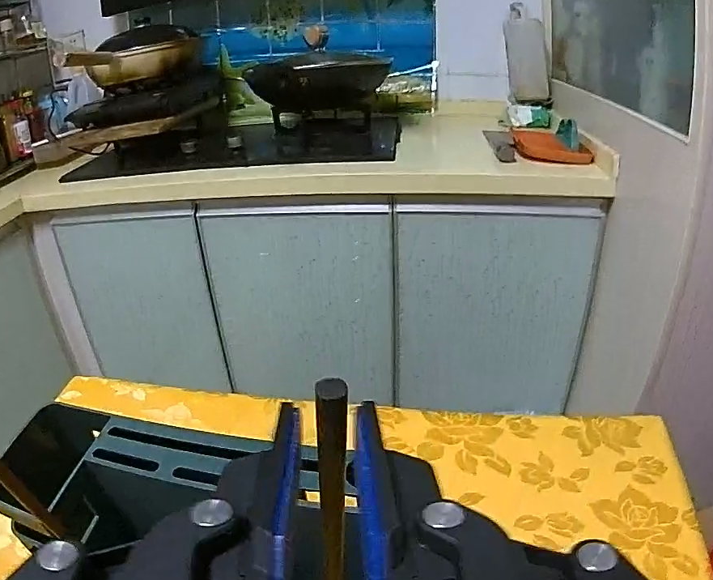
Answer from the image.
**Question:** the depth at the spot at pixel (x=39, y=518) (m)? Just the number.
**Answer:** 0.18

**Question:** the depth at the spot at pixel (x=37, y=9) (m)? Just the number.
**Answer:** 1.18

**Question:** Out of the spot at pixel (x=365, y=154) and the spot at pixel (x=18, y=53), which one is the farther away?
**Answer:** spot at pixel (x=18, y=53)

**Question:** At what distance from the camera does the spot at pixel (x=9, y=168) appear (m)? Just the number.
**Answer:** 1.08

